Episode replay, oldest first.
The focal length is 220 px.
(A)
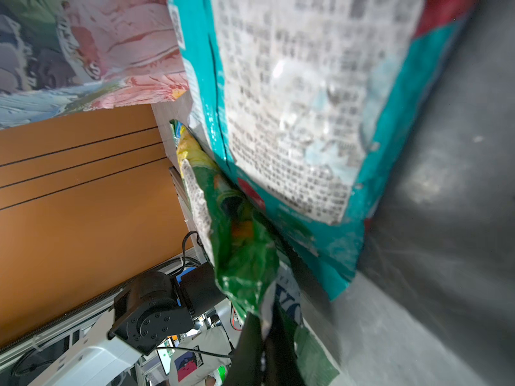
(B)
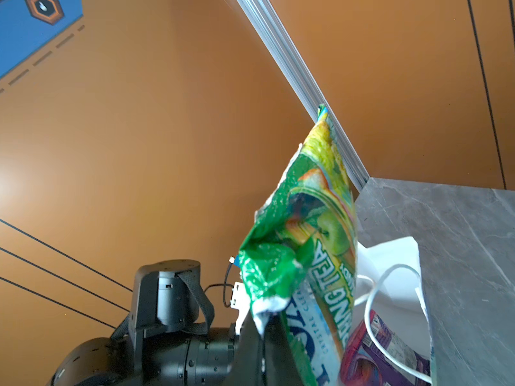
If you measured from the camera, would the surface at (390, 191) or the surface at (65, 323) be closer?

the surface at (65, 323)

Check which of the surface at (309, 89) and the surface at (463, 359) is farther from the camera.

the surface at (309, 89)

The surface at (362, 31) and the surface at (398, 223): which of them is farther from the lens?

the surface at (398, 223)

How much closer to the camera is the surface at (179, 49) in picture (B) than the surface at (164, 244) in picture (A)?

21 cm

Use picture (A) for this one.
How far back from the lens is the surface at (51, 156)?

43 cm

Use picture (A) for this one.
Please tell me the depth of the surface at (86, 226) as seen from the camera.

52 cm

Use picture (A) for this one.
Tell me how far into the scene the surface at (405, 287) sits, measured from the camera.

8 cm

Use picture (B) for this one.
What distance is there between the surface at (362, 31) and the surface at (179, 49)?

37 cm

